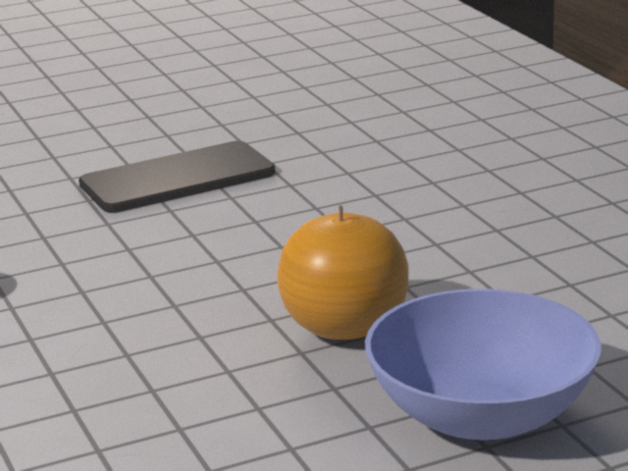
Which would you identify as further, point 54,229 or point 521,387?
point 54,229

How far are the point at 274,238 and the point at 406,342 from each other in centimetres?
22.7

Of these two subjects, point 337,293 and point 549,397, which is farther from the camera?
point 337,293

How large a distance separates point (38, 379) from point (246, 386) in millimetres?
130

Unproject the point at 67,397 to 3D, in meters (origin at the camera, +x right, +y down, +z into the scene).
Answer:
(-0.149, 0.098, 0.977)

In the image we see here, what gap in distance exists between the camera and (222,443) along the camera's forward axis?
0.93 m

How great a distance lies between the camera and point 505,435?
894 millimetres

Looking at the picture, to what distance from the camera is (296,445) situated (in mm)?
919

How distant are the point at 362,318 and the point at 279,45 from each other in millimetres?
621

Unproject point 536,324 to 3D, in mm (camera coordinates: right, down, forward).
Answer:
(134, 53, 972)

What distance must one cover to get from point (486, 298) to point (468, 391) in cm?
6.1

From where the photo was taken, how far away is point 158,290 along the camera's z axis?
3.614ft

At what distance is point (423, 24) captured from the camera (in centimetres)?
160.9

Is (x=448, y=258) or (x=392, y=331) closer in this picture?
(x=392, y=331)

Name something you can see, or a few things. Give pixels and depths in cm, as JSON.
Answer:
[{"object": "bowl", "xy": [483, 360], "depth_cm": 97.8}]

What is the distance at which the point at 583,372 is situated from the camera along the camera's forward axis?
890mm

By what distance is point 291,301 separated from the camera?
1.00 m

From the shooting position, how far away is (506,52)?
1.52 meters
